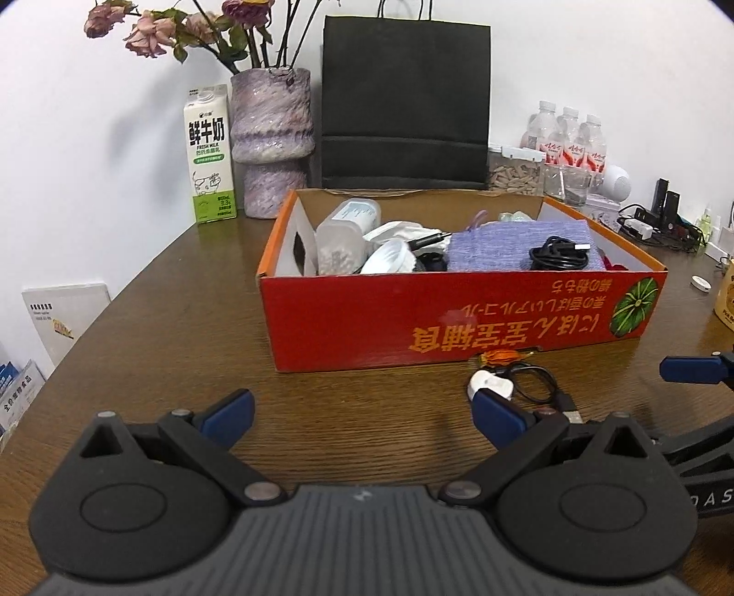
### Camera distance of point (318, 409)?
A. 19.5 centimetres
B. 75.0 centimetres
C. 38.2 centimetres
A. 19.5 centimetres

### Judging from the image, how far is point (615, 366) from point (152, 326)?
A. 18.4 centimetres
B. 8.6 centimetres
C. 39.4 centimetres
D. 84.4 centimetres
C. 39.4 centimetres

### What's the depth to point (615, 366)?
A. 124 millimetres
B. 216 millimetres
B. 216 millimetres

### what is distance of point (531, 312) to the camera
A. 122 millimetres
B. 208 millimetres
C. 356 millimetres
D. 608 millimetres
B. 208 millimetres

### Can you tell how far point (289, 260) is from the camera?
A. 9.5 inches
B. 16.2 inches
A. 9.5 inches

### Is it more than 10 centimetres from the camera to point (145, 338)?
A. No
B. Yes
B. Yes

